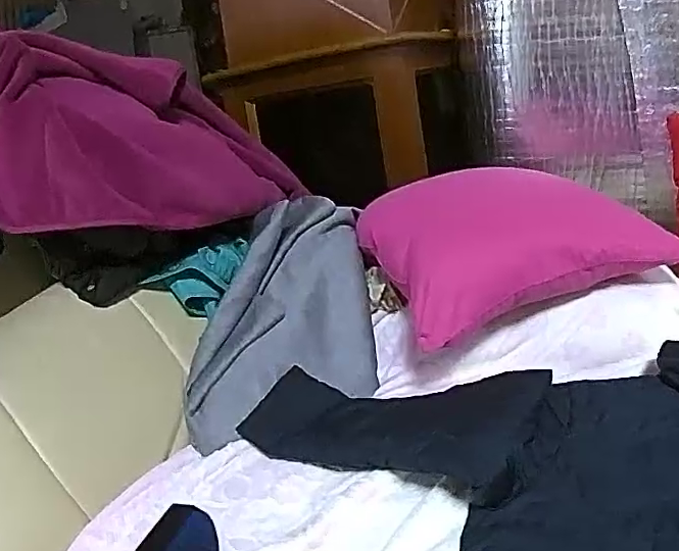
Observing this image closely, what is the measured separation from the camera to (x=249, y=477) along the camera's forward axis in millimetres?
676

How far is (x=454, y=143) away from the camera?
1233 millimetres

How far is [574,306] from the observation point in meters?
0.778

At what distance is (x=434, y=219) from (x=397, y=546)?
433 mm

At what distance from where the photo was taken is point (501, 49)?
1140mm

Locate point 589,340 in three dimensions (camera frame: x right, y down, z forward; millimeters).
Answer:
(316, 81, 746)

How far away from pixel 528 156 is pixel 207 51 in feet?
12.225

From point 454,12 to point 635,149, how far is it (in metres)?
0.455

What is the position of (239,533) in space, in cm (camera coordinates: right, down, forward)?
(-10.8, 25.1, 58.3)

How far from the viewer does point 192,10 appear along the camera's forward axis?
4.446 m

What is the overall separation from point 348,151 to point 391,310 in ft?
1.309

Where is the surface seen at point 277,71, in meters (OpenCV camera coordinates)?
(-0.131, -0.388, 1.159)

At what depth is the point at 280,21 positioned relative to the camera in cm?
112.7

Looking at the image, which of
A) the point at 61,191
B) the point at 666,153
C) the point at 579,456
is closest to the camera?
the point at 579,456

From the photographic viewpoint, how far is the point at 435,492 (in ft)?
1.840

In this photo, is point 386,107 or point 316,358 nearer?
point 316,358

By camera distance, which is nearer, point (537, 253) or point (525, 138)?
point (537, 253)

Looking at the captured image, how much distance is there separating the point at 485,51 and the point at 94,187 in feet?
2.629

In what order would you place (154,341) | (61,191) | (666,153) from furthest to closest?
(666,153) → (154,341) → (61,191)

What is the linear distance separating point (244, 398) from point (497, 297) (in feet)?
1.114

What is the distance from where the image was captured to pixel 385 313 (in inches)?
35.12

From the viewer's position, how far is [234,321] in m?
0.841

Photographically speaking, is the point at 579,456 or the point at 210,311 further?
the point at 210,311
